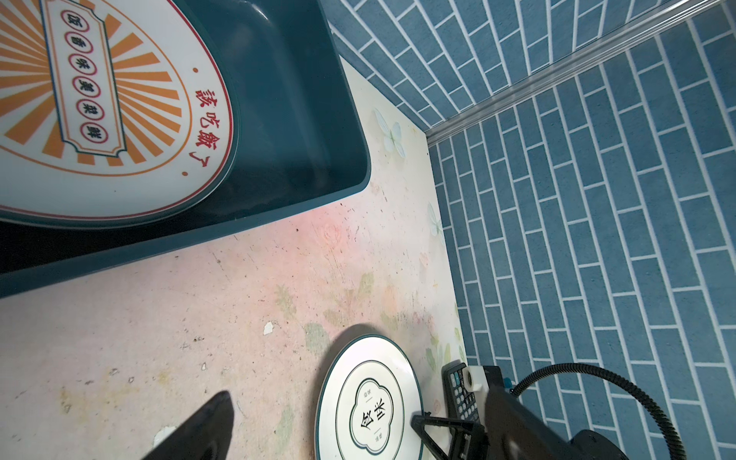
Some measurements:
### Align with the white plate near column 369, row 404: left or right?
I'd say right.

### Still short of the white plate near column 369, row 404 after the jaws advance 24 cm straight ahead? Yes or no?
No.

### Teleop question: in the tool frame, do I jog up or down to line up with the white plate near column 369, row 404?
Move down.

